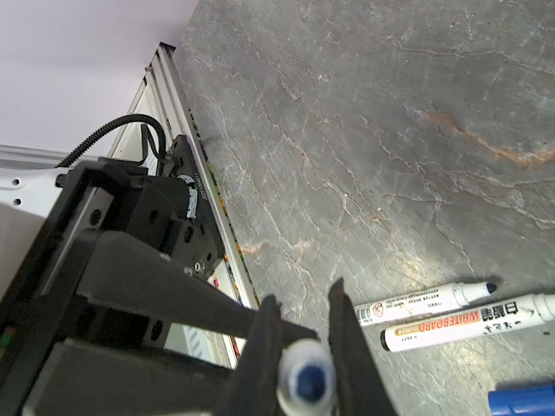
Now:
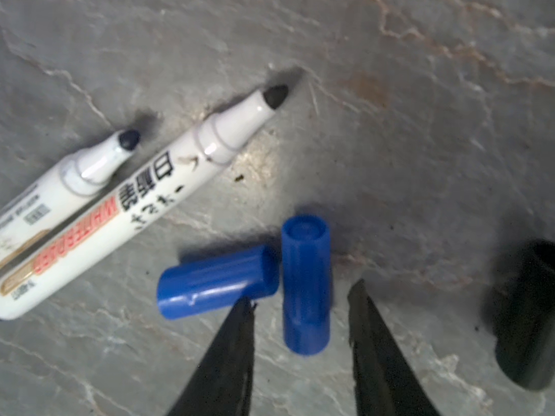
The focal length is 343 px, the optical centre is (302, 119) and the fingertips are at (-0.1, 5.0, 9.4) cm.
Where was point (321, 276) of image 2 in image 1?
out of view
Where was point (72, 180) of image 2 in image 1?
[458, 295]
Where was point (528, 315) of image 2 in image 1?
out of view
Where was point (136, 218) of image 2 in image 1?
[487, 327]
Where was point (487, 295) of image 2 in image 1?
out of view
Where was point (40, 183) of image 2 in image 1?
[440, 289]
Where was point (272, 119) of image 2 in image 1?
out of view
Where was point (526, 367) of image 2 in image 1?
out of view
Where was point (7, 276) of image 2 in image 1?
[401, 327]
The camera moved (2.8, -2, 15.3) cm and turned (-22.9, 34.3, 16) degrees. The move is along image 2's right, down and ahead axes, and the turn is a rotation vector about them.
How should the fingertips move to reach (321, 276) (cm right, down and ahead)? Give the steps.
Same point in image 1: out of view, so can't triangulate
Depth by eye ≈ 9.0 cm
Right of the camera ≈ 0.5 cm
Down from the camera ≈ 3.9 cm
From the fingertips = (right, down, depth) − fingertips = (0.5, 3.9, 9.0) − (-0.1, 5.0, 9.4) = (0.6, -1.1, -0.4) cm
Between the fingers? maybe
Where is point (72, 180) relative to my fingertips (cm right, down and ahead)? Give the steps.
Same point in image 1: (458, 295)
Lens distortion: small
Without the rotation = (458, 295) rotated by (22.9, -34.3, -16) degrees = (256, 121)
Shift in x = 256 − 72 = 184 px
Pixels from centre = 256 − 302 = -46 px
Depth = (focal length × move right − pixels from centre × move ahead) / shift = (343 × 2.8 − (-46) × 15.3) / 184 = (960.4 − (-703.8)) / 184 = 1664.2 / 184 = 9.0 cm
Right of the camera = (x − centre x) × depth / focal length = (72 − 302) × 9.0 / 343 = -6.0 cm
Down from the camera = (y − centre y) × depth / focal length = (180 − 119) × 9.0 / 343 = 1.6 cm
From the fingertips = (right, down, depth) − fingertips = (-6.0, 1.6, 9.0) − (-0.1, 5.0, 9.4) = (-5.9, -3.4, -0.4) cm
Between the fingers? no
